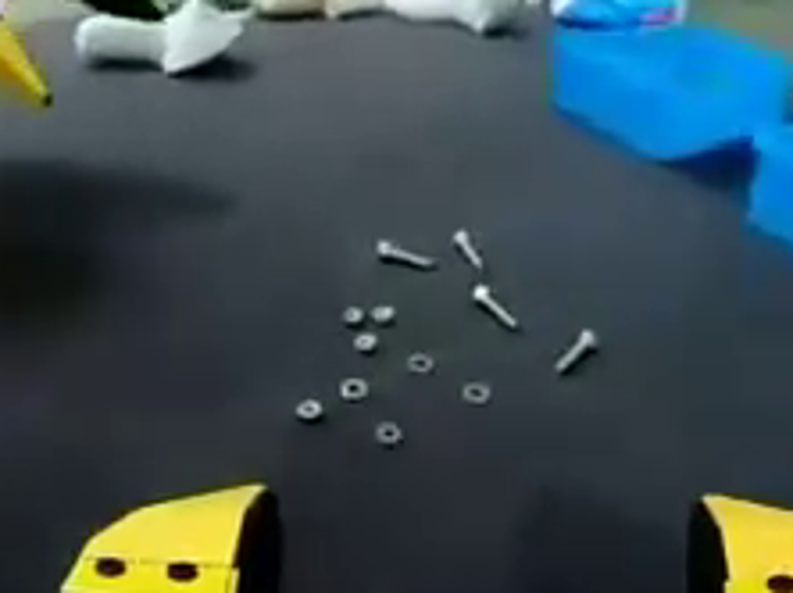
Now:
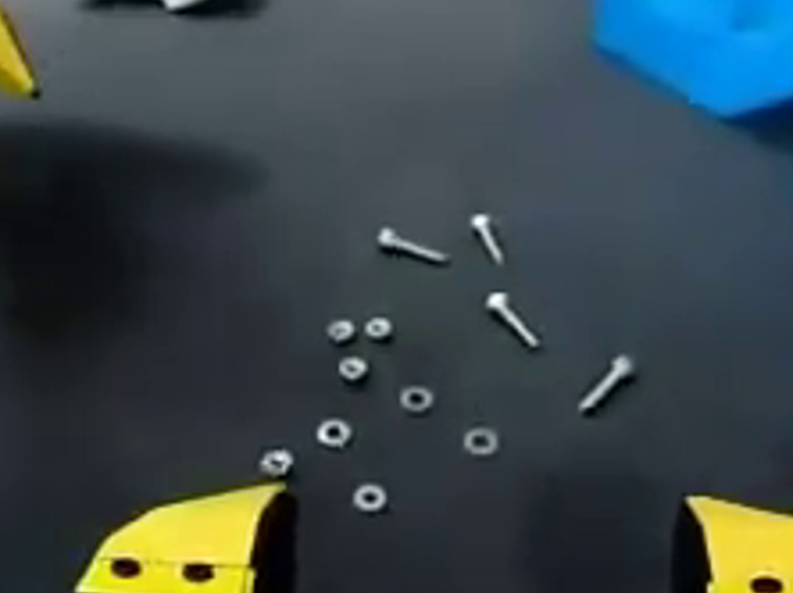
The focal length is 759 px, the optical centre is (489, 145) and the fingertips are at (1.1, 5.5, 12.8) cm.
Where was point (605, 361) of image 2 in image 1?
[574, 333]
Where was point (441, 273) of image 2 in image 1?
[429, 277]
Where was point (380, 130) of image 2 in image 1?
[367, 171]
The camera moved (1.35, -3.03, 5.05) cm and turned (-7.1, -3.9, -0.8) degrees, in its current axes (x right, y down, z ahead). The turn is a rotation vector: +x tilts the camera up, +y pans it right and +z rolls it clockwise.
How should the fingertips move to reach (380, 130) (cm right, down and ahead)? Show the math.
Same point in image 1: (367, 171)
Lens distortion: small
With the camera's turn undone = (367, 171) rotated by (7.1, 3.9, 0.8) degrees = (420, 76)
Disparity in y = 76 − 130 = -54 px
Pixels from centre = 76 − 145 = -69 px
Depth = (focal length × move down − pixels from centre × move ahead) ÷ disparity = (759 × (-3.03) − (-69) × 5.05) ÷ (-54) = (-2299.77 − (-348.45)) ÷ (-54) = -1951.32 ÷ (-54) = 36.1 cm
Right of the camera = (x − centre x) × depth ÷ focal length = (380 − 489) × 36.1 ÷ 759 = -5.2 cm
Down from the camera = (y − centre y) × depth ÷ focal length = (130 − 145) × 36.1 ÷ 759 = -0.7 cm
From the fingertips = (right, down, depth) − fingertips = (-5.2, -0.7, 36.1) − (1.1, 5.5, 12.8) = (-6.3, -6.2, 23.3) cm
Would the fingertips close on that exact spot? no
